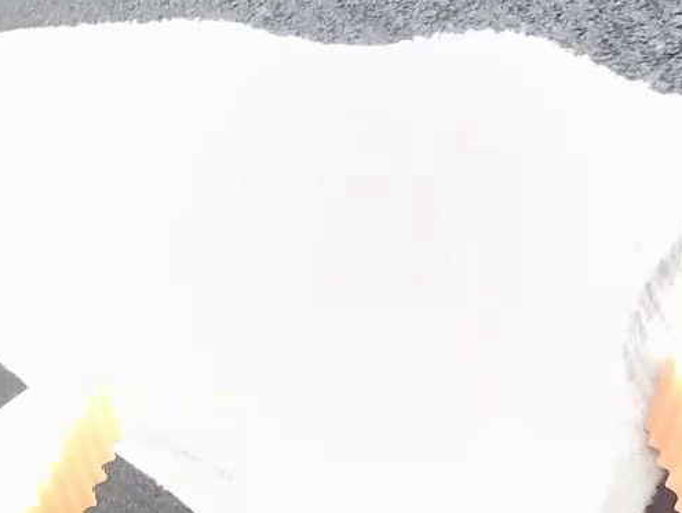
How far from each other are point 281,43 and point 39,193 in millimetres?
90

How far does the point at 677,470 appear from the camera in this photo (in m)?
0.090

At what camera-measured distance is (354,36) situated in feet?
0.524

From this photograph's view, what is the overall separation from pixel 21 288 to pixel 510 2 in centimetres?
15.0

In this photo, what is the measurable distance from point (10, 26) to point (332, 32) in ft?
0.572

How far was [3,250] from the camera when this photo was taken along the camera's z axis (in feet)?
0.698

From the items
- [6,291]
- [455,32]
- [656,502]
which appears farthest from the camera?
[6,291]

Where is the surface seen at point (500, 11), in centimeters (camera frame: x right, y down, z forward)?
(3.1, -4.8, 14.0)

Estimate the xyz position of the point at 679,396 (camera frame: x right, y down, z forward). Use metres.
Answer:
(0.046, 0.019, 0.093)

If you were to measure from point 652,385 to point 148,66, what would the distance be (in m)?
0.151

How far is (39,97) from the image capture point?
8.76 inches

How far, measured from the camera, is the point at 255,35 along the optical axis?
0.175m

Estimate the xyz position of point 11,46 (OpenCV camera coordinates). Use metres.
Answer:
(-0.125, -0.079, 0.250)

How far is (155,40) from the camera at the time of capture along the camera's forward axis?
197mm

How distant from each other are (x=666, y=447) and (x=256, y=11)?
0.139 meters

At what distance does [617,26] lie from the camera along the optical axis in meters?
0.125

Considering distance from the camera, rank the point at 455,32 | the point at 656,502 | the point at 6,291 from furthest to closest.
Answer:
1. the point at 6,291
2. the point at 455,32
3. the point at 656,502

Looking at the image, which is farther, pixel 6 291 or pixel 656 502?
pixel 6 291

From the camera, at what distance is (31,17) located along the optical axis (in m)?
0.257

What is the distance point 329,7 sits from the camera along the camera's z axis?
166 millimetres

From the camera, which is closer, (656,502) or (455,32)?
(656,502)

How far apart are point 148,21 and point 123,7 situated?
18 mm
